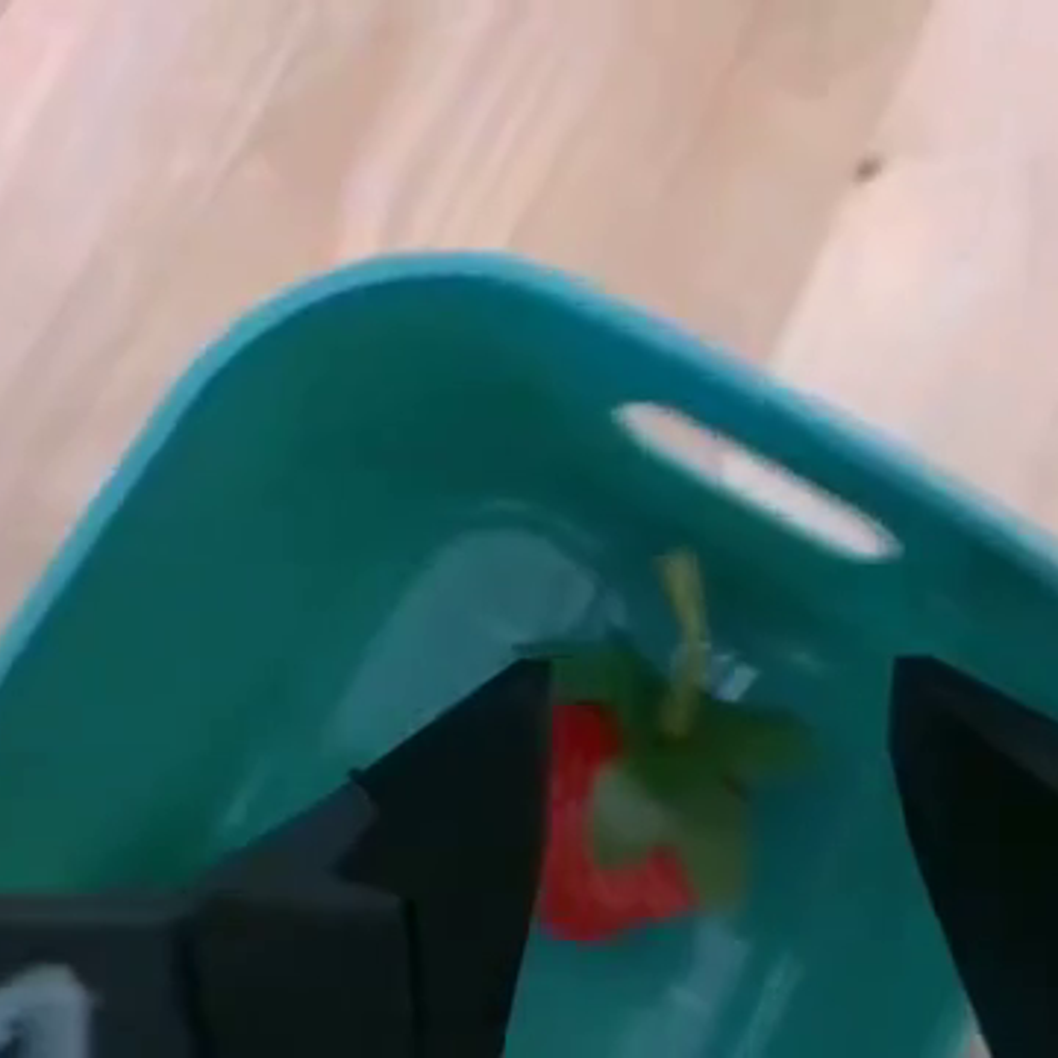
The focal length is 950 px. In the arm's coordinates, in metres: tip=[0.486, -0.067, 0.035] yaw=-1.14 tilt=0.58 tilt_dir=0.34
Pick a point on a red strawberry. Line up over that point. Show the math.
Red strawberry: at (601, 897)
Where the gripper would land: (698, 704)
Error right in the image ≈ -0.013 m
Error up in the image ≈ -0.025 m
Image right, in the arm's axes = (cos(yaw), sin(yaw)) = (cos(-1.14), sin(-1.14)) = (0.418, -0.909)
Image up, in the arm's axes = (-sin(yaw), cos(yaw)) = (0.909, 0.418)
Move = error right × image right + error up × image up = -0.013 × (0.418, -0.909) + (-0.025) × (0.909, 0.418) = (-0.028, 0.001) m
Target = tip + move = (0.486, -0.067) + (-0.028, 0.001) = (0.458, -0.066) m
Distance to move = √((-0.028)² + 0.001²) = 0.028 m
Lined up before moving (within 0.02 m)? 0.028 ≥ 0.02, so no
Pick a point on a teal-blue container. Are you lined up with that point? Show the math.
Teal-blue container: at (392, 509)
Where the gripper would land: (698, 704)
Error right in the image ≈ -0.043 m
Error up in the image ≈ 0.026 m
Image right, in the arm's axes = (cos(yaw), sin(yaw)) = (cos(-1.14), sin(-1.14)) = (0.418, -0.909)
Image up, in the arm's axes = (-sin(yaw), cos(yaw)) = (0.909, 0.418)
Move = error right × image right + error up × image up = -0.043 × (0.418, -0.909) + 0.026 × (0.909, 0.418) = (0.006, 0.050) m
Target = tip + move = (0.486, -0.067) + (0.006, 0.050) = (0.492, -0.017) m
Distance to move = √(0.006² + 0.050²) = 0.050 m
Lined up (within 0.02 m)? 0.050 ≥ 0.02, so no
